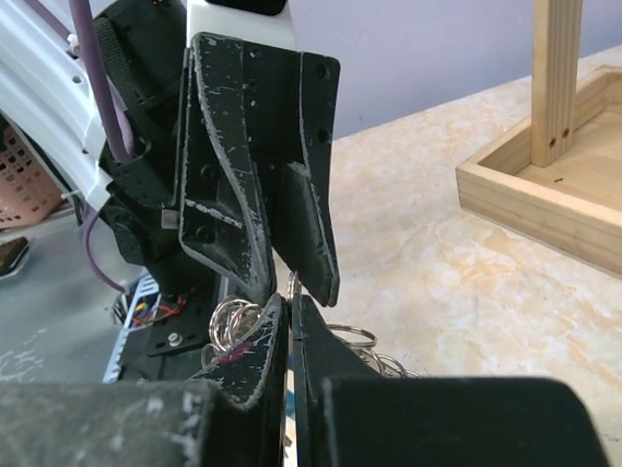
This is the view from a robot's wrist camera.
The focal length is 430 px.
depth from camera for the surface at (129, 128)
About 0.310 meters.
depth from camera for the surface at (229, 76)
About 0.188 meters.
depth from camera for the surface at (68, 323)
About 0.516 meters.
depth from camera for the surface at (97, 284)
About 0.565 meters.
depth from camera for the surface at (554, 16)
About 0.378 meters.
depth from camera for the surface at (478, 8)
About 0.642 meters.
